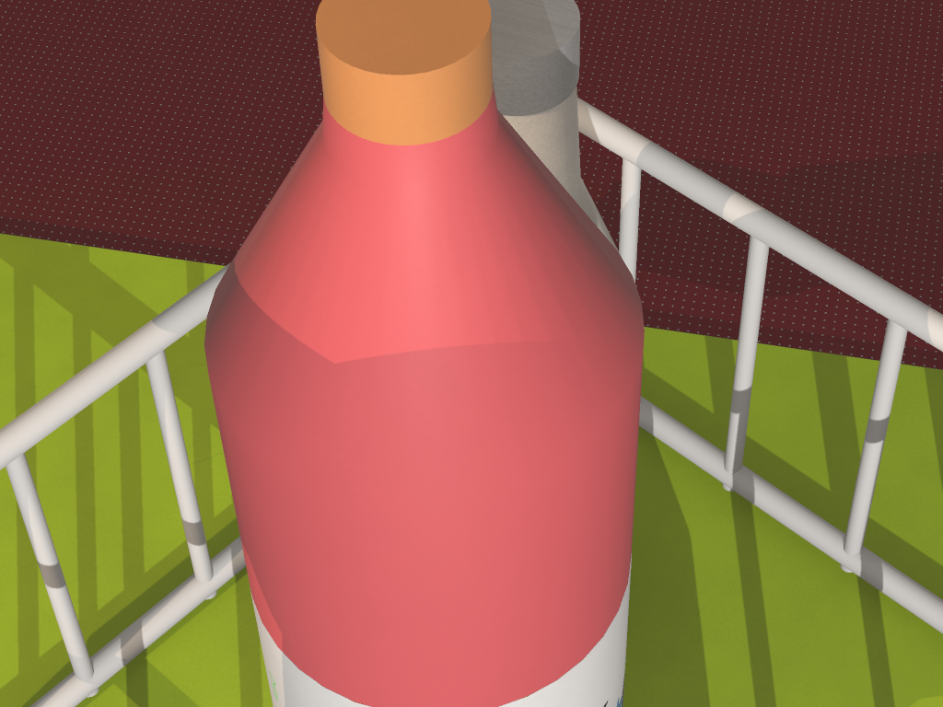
**Taking depth into account, what's the distance between point (796, 518) and point (279, 205)?**
312 millimeters

**I need to know if point (550, 473) is closer than 200 millimeters to the camera.**
no

**From the camera, how far is point (796, 518)?**
639 millimeters

**What distance is point (437, 75) from the camera at?**
331 millimeters

**Depth estimate for point (542, 495), please.**
379 millimeters

